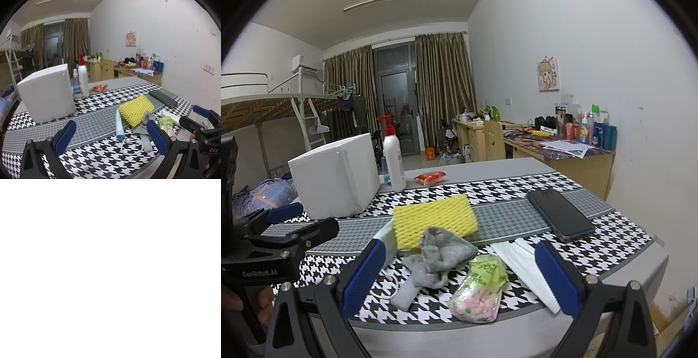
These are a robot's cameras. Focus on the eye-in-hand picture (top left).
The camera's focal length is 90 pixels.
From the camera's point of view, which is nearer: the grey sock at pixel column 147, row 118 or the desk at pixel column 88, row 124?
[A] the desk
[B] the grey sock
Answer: B
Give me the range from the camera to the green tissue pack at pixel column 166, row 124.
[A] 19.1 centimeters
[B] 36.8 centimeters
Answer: A
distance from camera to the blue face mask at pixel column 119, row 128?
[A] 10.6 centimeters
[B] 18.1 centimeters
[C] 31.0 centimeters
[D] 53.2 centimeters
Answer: B
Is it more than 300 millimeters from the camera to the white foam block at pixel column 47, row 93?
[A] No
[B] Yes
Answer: A
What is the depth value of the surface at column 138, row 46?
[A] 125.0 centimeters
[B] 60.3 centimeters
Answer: A
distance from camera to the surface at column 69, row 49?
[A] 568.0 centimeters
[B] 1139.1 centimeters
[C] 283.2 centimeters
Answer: C
